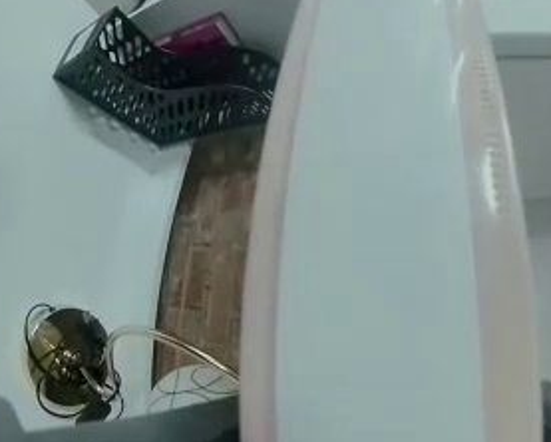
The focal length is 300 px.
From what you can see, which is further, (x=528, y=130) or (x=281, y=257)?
(x=528, y=130)

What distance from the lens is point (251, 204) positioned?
60.7cm

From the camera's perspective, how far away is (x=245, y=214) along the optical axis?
1.985ft

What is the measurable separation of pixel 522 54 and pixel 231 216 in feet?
1.813

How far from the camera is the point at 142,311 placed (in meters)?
0.540

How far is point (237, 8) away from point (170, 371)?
0.624 metres

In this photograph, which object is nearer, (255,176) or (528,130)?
(528,130)

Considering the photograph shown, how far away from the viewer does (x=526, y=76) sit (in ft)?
0.447

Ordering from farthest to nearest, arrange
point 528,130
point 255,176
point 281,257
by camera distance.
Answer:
point 255,176, point 528,130, point 281,257

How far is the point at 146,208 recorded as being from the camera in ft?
2.021

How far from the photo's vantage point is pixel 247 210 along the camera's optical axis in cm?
60.6

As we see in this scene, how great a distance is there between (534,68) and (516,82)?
0.016m

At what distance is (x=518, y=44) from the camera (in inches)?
4.83

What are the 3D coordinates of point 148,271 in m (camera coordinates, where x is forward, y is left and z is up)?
(0.564, 0.228, -0.086)

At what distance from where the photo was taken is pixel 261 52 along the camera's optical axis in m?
0.489

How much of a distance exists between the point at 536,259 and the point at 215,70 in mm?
593

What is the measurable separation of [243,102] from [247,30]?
0.121 meters

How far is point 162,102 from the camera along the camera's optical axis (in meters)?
0.524

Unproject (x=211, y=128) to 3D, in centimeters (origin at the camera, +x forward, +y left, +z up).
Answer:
(59.6, 12.5, 17.1)

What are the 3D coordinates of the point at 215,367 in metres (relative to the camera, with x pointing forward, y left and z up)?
(0.272, 0.060, -0.128)

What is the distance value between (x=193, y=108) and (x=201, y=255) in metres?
0.270

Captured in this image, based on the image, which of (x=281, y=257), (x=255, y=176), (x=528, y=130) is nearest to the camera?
(x=281, y=257)
